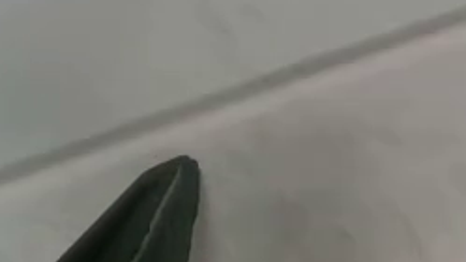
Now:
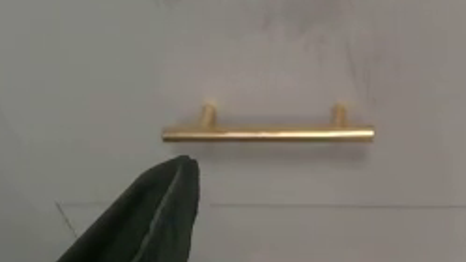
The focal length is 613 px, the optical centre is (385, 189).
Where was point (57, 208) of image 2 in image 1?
out of view
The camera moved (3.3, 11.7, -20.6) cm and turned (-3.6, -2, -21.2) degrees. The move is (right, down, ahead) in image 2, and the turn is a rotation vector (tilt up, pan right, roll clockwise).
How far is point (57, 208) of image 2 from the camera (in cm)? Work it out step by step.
Match in image 1: out of view, so can't triangulate
Estimated depth ≈ 58.5 cm
